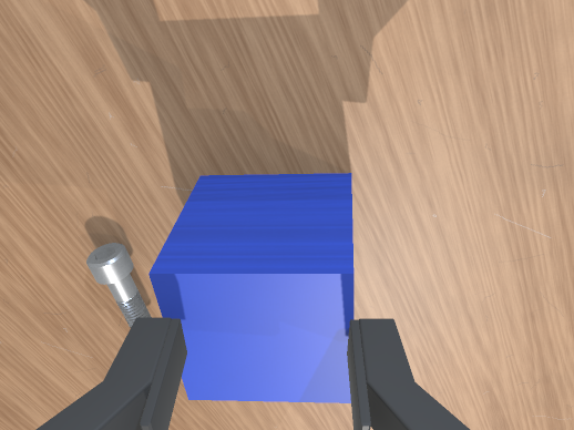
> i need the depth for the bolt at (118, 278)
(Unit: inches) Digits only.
7.5
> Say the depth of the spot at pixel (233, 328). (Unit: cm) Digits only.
13.9
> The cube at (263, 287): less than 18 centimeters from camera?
yep
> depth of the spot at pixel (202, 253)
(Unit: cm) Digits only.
13.6
